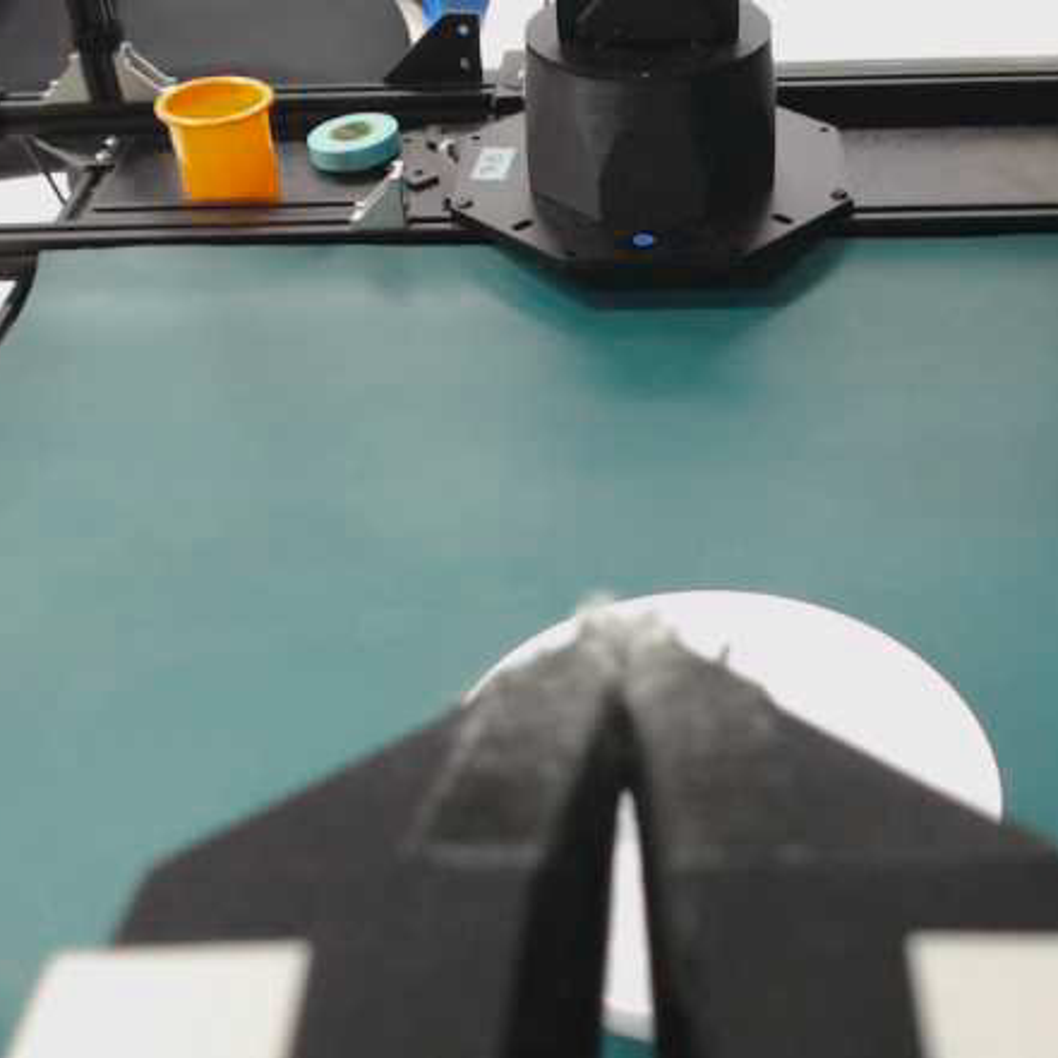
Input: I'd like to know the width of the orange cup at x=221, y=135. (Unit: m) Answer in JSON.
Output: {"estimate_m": 0.054}
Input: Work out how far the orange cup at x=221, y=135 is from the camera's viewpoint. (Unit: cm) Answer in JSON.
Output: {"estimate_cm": 81.7}
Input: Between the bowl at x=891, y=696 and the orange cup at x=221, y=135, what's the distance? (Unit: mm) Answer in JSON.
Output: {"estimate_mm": 537}
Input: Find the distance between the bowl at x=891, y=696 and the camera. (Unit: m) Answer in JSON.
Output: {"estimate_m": 0.459}
